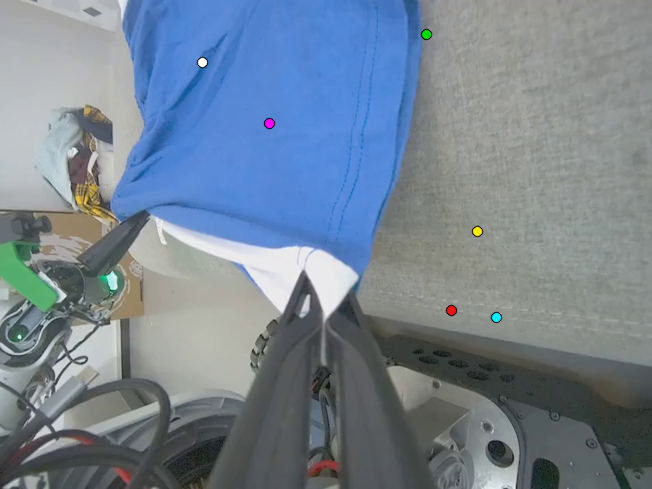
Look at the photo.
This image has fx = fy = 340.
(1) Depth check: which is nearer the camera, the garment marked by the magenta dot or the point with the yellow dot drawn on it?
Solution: the point with the yellow dot drawn on it
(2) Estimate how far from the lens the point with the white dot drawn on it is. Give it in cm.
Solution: around 26.6 centimeters
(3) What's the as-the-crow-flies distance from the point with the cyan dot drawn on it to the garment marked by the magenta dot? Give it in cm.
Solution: around 16.9 centimeters
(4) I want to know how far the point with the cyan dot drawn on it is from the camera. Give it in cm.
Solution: around 13.9 centimeters
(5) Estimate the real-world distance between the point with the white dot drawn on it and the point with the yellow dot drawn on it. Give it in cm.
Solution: around 25.0 centimeters
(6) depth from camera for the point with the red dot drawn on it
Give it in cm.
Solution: around 15.1 centimeters
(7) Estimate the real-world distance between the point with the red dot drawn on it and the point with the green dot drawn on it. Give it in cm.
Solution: around 11.8 centimeters
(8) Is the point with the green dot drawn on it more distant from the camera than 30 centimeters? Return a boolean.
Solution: false
